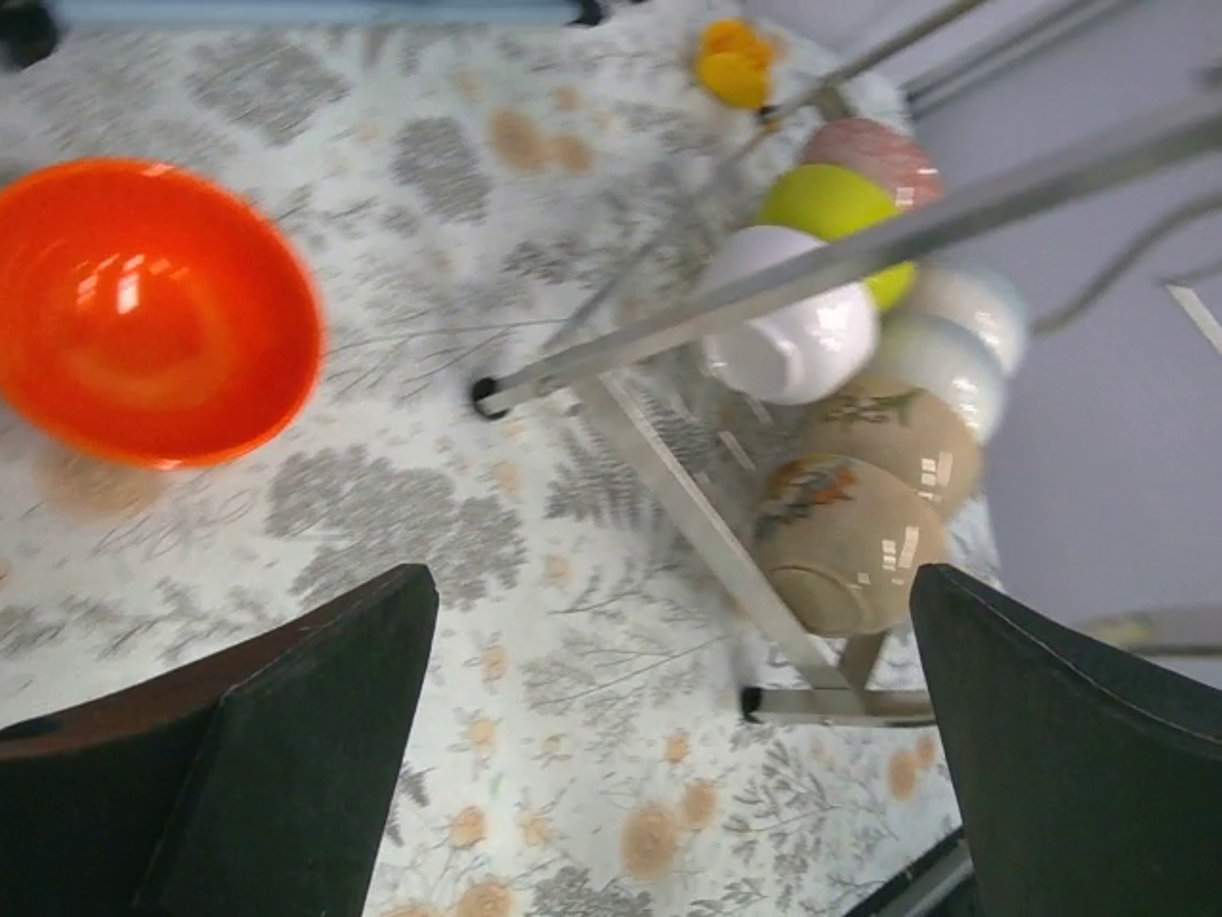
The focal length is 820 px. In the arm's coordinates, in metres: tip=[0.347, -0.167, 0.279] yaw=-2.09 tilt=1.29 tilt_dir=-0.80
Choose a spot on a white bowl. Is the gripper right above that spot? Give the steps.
White bowl: at (936, 354)
Spot straight below the gripper: (230, 649)
Gap right in the picture ≈ 0.345 m
Gap up in the picture ≈ 0.197 m
Picture right, in the arm's axes = (cos(yaw), sin(yaw)) = (cos(-2.09), sin(-2.09)) = (-0.496, -0.868)
Picture up, in the arm's axes = (-sin(yaw), cos(yaw)) = (0.868, -0.496)
Move = gap right × picture right + gap up × picture up = 0.345 × (-0.496, -0.868) + 0.197 × (0.868, -0.496) = (0.000, -0.397) m
Goal = tip + move = (0.347, -0.167) + (0.000, -0.397) = (0.347, -0.564) m
Distance to move = √(0.000² + (-0.397)²) = 0.397 m
Lined up (within 0.02 m)? 0.397 ≥ 0.02, so no
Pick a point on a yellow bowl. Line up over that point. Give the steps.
Yellow bowl: at (829, 201)
Spot straight below the gripper: (230, 649)
Gap right in the picture ≈ 0.253 m
Gap up in the picture ≈ 0.271 m
Picture right, in the arm's axes = (cos(yaw), sin(yaw)) = (cos(-2.09), sin(-2.09)) = (-0.496, -0.868)
Picture up, in the arm's axes = (-sin(yaw), cos(yaw)) = (0.868, -0.496)
Move = gap right × picture right + gap up × picture up = 0.253 × (-0.496, -0.868) + 0.271 × (0.868, -0.496) = (0.110, -0.354) m
Goal = tip + move = (0.347, -0.167) + (0.110, -0.354) = (0.457, -0.521) m
Distance to move = √(0.110² + (-0.354)²) = 0.371 m
Lined up before the move (within 0.02 m)? 0.371 ≥ 0.02, so no
